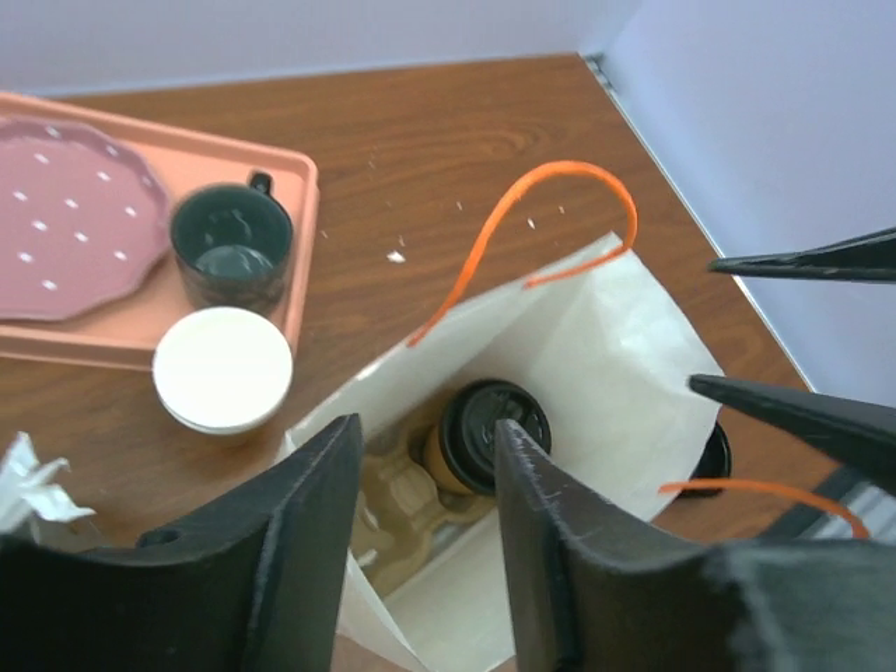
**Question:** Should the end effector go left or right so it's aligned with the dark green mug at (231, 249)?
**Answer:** left

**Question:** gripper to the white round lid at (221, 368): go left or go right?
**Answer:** left

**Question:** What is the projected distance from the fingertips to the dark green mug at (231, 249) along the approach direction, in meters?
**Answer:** 0.29 m

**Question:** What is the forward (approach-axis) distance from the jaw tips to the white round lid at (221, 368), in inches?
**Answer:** 6 in

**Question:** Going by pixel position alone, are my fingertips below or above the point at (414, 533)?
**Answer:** above

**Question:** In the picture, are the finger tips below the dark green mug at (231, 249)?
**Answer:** yes

